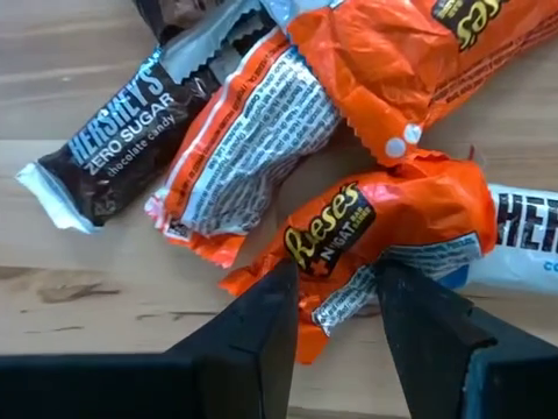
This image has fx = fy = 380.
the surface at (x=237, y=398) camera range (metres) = 0.05
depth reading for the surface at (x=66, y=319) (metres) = 0.13
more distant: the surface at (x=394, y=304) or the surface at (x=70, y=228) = surface at (x=70, y=228)
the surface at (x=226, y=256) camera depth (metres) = 0.10
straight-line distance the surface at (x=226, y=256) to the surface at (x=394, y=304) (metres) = 0.05
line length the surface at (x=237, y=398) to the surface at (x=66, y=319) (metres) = 0.10
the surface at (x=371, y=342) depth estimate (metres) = 0.11
